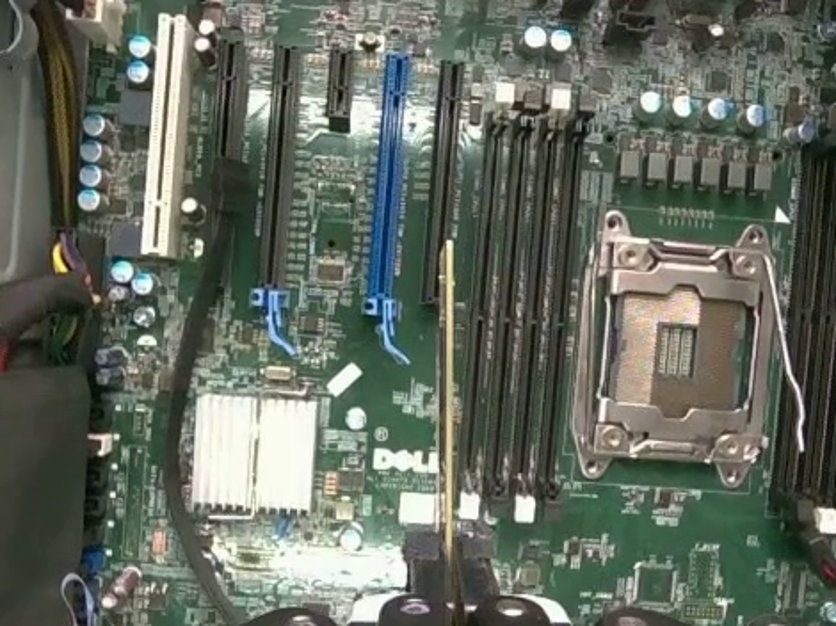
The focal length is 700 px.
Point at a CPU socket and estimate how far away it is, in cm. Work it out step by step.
Position in the image: (678, 313)
Edges: (666, 460), (682, 242)
Span in pixels = sqrt((682 - 666)^2 + (460 - 242)^2) = 219 px
Actual span ≈ 8.4 cm
Depth = focal length * actual span / span in pixels = 700 * 8.4 / 219 = 26.8 cm
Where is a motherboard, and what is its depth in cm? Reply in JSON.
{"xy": [536, 160], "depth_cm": 26.5}
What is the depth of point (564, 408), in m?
0.27
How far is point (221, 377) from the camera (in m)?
0.27
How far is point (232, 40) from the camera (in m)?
0.25
